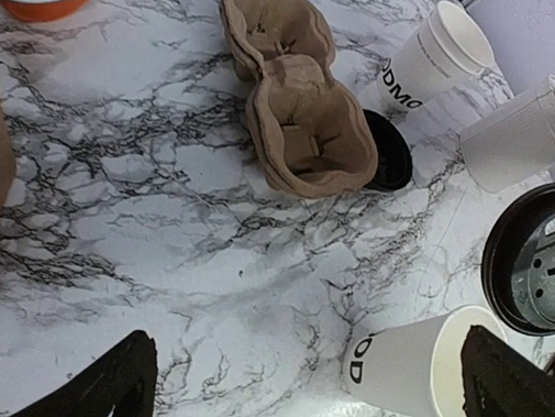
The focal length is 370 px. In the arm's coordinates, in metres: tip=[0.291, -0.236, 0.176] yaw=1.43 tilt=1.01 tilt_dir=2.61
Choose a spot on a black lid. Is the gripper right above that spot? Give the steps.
Black lid: at (551, 274)
Spot straight below the gripper: (180, 338)
Gap right in the picture ≈ 0.147 m
Gap up in the picture ≈ 0.023 m
Picture right, in the arm's axes = (cos(yaw), sin(yaw)) = (cos(1.43), sin(1.43)) = (0.140, 0.990)
Picture up, in the arm's axes = (-sin(yaw), cos(yaw)) = (-0.990, 0.140)
Move = gap right · picture right + gap up · picture up = 0.147 · (0.140, 0.990) + 0.023 · (-0.990, 0.140) = (-0.002, 0.149) m
Target = tip + move = (0.291, -0.236) + (-0.002, 0.149) = (0.289, -0.087) m
Distance to move = √((-0.002)² + 0.149²) = 0.149 m
Lined up (within 0.02 m)? 0.149 ≥ 0.02, so no
